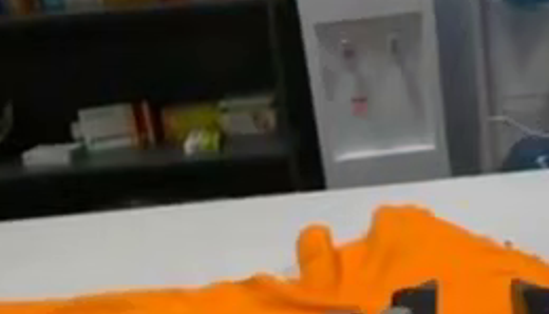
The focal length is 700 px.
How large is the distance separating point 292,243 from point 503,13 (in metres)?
1.50

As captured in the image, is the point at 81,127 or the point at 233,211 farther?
the point at 81,127

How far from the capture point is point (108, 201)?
2.15 metres

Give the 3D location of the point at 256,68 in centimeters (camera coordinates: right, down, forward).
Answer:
(-4.1, -24.8, 199.8)

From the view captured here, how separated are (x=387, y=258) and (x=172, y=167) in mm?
1393

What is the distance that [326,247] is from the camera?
467 mm

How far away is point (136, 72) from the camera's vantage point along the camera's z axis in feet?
6.79

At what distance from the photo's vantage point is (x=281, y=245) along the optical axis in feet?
1.75

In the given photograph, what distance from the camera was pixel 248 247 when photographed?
541 millimetres

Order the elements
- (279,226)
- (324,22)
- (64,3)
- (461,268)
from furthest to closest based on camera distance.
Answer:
(64,3) > (324,22) > (279,226) > (461,268)

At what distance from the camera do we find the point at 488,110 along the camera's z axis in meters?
1.87

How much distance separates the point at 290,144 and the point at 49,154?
2.063 feet

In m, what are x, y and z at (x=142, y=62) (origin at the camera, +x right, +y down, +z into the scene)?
(-0.350, -0.265, 2.057)

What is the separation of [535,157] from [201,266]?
1.37 m

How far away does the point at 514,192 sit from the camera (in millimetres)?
537

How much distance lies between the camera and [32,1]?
198.8 cm

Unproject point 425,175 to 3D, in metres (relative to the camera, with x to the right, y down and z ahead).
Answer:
(0.360, 0.046, 1.631)

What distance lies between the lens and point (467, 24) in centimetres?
185.4

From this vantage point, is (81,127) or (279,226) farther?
(81,127)

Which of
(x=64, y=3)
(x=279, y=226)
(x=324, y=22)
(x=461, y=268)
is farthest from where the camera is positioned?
(x=64, y=3)

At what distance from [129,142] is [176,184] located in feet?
0.60

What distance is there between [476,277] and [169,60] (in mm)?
1699

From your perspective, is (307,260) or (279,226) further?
(279,226)
